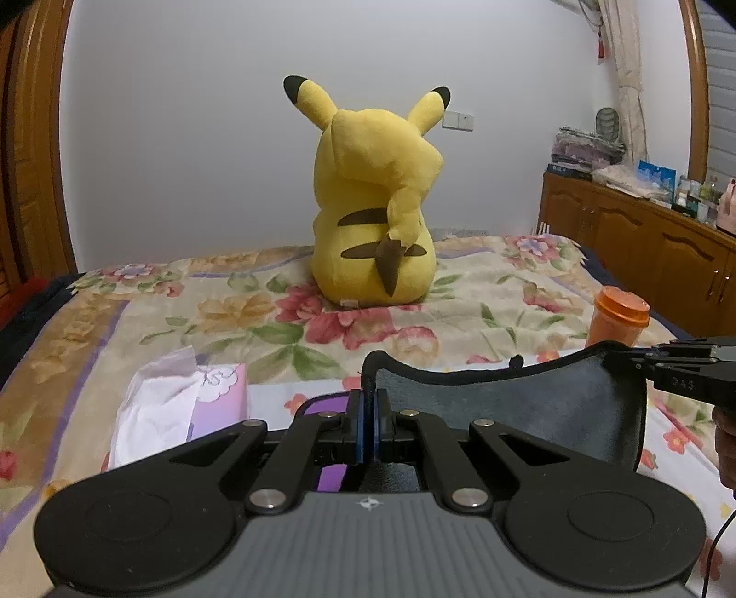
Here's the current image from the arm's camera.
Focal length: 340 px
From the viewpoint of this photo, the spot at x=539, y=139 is 155.3 cm away.
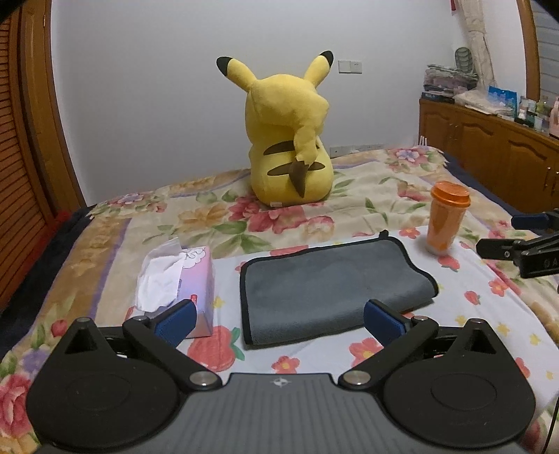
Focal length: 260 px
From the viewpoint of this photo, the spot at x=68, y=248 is 53.3 cm away.
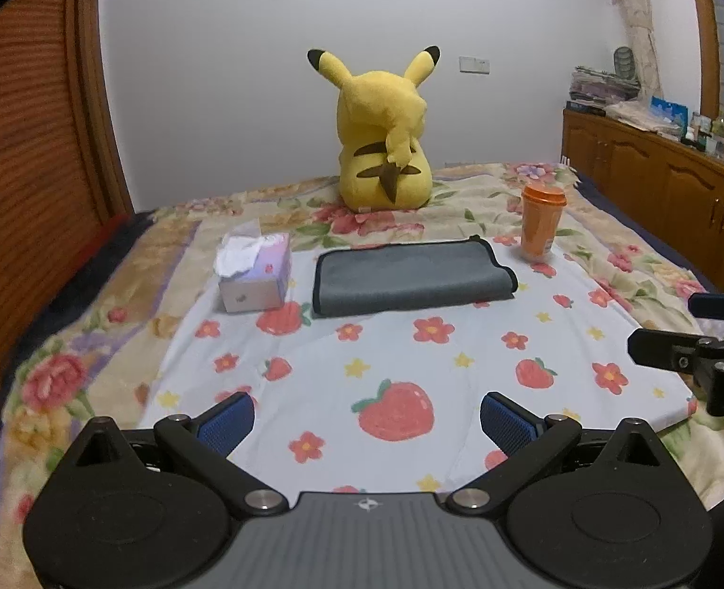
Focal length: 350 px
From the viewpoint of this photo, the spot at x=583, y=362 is 37.2 cm away.
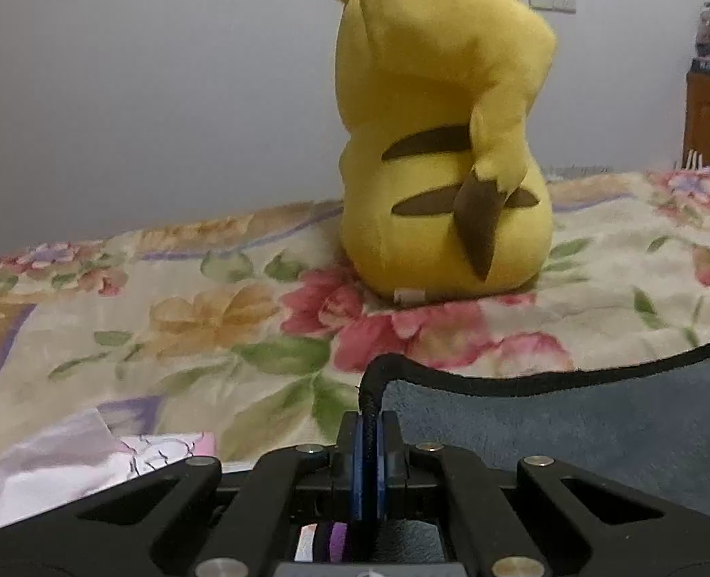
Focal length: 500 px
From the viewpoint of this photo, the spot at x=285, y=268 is 60.2 cm away.
